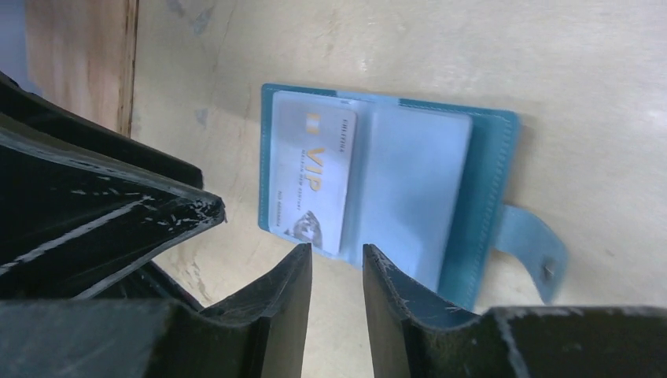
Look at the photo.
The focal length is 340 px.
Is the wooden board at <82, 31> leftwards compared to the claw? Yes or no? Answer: Yes
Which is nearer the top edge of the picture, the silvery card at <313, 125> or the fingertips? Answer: The silvery card at <313, 125> is closer to the top edge than the fingertips.
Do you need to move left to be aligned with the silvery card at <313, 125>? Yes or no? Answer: Yes
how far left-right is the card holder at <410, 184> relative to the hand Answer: Looks like 3.9 centimeters to the right.
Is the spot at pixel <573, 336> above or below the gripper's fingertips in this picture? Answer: In the picture, the spot at pixel <573, 336> is below the gripper's fingertips.
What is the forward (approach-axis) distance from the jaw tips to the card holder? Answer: About 4.2 centimeters.
